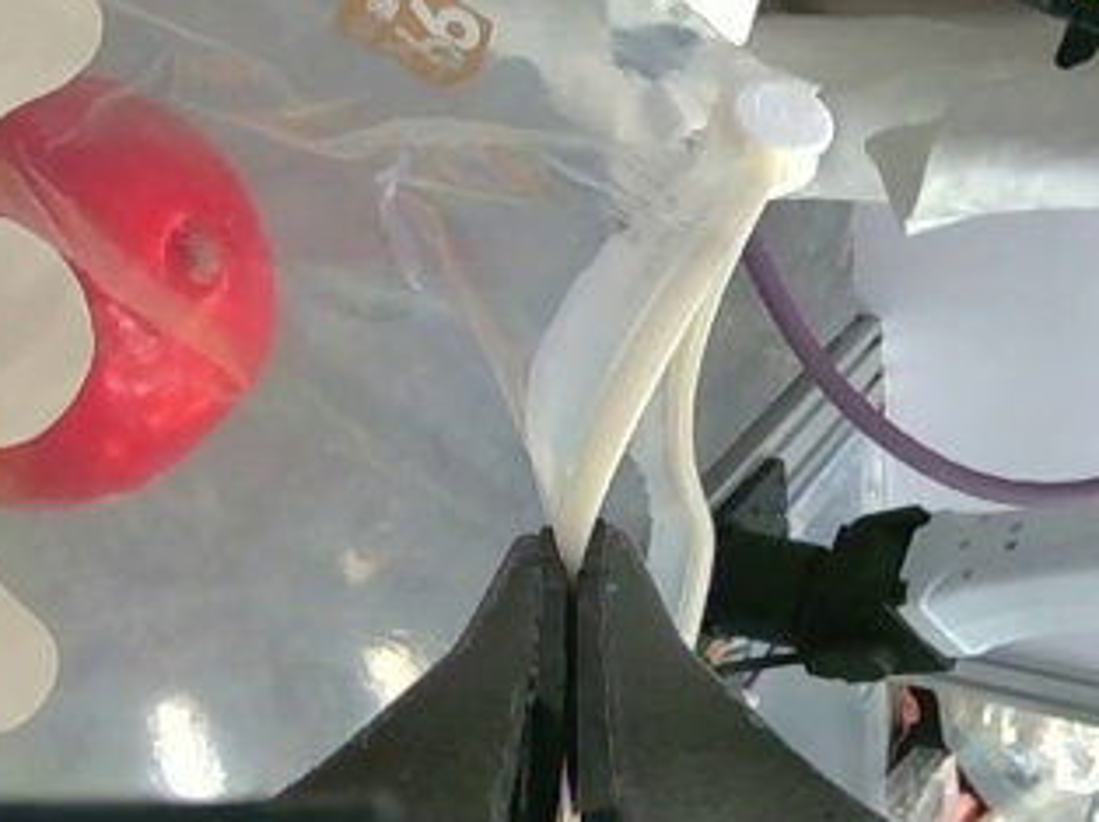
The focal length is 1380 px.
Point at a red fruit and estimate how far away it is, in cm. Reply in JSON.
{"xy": [166, 376], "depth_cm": 18.1}
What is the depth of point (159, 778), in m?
0.17
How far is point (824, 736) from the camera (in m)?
1.03
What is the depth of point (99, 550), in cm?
17.6
